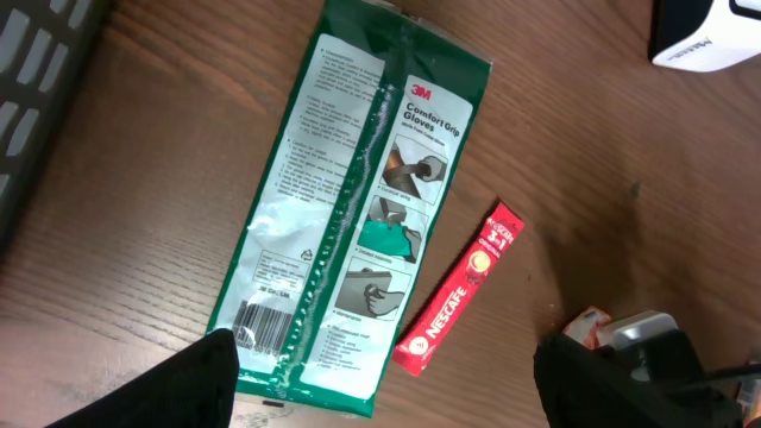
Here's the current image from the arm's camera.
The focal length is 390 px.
Does the TCP fall short of the green packet at (389, 88) after 52 cm along its heading?
(A) No (B) Yes
(A)
Report the horizontal and vertical correction that brings the gripper in line with the green packet at (389, 88).
(A) 0.4 cm right, 3.1 cm up (B) 0.4 cm right, 3.1 cm down
(A)
How far must you still advance to be level with the barcode at (259, 325)?
(A) 26.2 cm (B) 13.6 cm
(B)
Looking at the image, how far left or right of the fingertips is the barcode at (259, 325)?
(A) 8.6 cm left (B) 8.6 cm right
(A)
